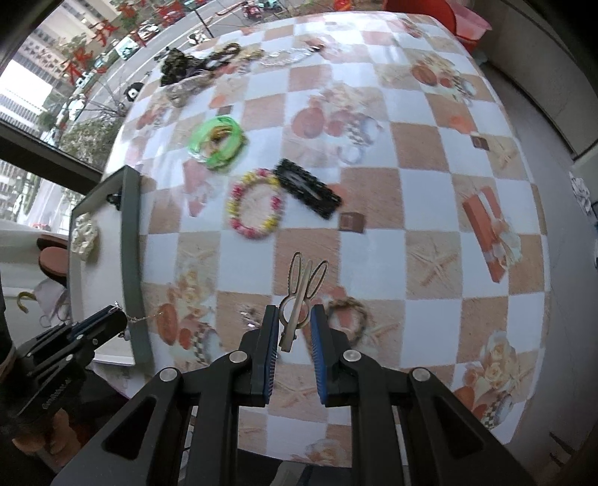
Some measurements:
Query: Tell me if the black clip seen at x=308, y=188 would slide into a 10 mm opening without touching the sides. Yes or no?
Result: no
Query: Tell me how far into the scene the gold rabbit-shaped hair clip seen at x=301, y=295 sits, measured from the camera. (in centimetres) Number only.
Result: 12.9
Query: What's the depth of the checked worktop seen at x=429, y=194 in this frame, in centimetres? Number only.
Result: 20.1
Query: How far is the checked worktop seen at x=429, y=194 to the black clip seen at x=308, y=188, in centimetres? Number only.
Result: 12.8
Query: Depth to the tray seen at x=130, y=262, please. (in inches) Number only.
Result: 10.2
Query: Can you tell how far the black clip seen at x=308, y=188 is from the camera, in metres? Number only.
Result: 0.226
